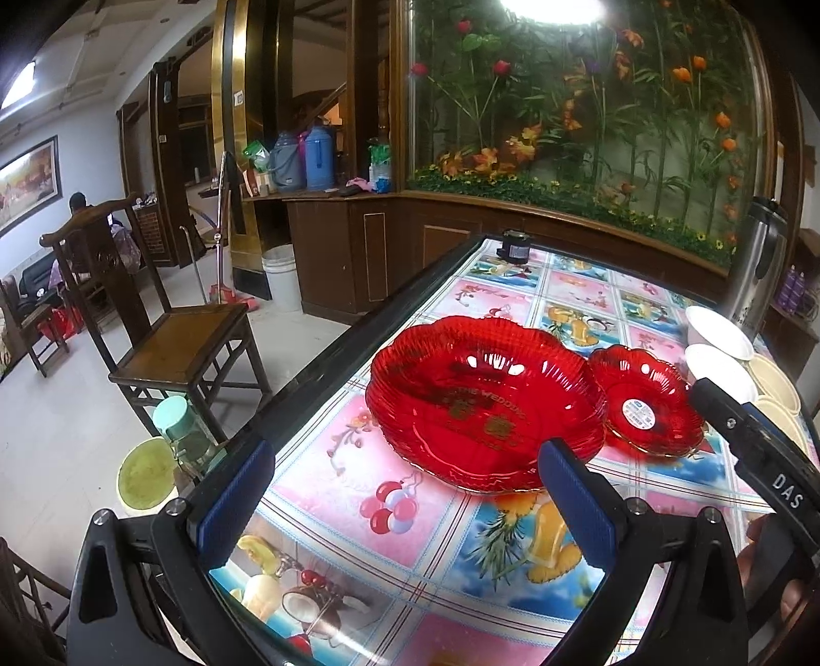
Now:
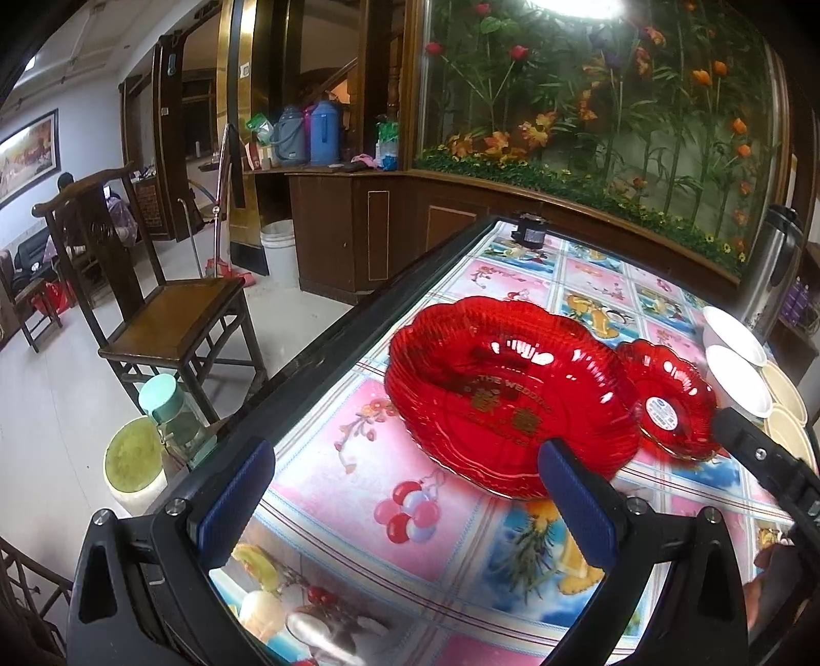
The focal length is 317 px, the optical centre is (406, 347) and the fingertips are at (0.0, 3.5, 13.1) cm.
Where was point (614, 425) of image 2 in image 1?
[578, 428]
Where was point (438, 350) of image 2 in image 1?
[419, 366]
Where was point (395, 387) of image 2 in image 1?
[377, 401]
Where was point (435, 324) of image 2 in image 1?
[415, 343]
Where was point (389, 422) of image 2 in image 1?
[374, 431]
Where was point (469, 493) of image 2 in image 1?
[444, 491]
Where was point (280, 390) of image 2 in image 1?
[282, 405]
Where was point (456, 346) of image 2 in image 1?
[436, 361]
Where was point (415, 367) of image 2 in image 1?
[396, 382]
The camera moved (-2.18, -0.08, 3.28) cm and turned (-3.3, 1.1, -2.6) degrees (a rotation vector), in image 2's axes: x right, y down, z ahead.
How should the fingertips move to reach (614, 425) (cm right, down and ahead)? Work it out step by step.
In image 1: (578, 428)
Lens distortion: too large to triangulate
Depth by eye ≈ 20.1 cm
Right of the camera ≈ 16.1 cm
Down from the camera ≈ 6.1 cm
Offset = (right, down, depth) - fingertips = (16.1, 6.1, 20.1) - (0.0, 3.5, 13.1) = (16.1, 2.6, 7.0) cm
Between the fingers? no
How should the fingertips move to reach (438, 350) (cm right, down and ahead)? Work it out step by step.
In image 1: (419, 366)
Lens distortion: small
Corrected for the turn = (419, 366) rotated by (3.3, -1.1, 2.6) degrees = (412, 348)
Parallax in x = 412 - 438 = -26 px
Pixels from centre = 412 - 406 = 6 px
Depth = (focal length × move right - pixels from centre × move ahead) / parallax = (317 × (-2.18) - 6 × 3.28) / (-26) = (-691.06 - 19.68) / (-26) = -710.74 / (-26) = 27.3 cm
Right of the camera = (x - centre x) × depth / focal length = (438 - 406) × 27.3 / 317 = 2.8 cm
Down from the camera = (y - centre y) × depth / focal length = (350 - 347) × 27.3 / 317 = 0.3 cm
Offset = (right, down, depth) - fingertips = (2.8, 0.3, 27.3) - (0.0, 3.5, 13.1) = (2.8, -3.2, 14.2) cm
Between the fingers? no
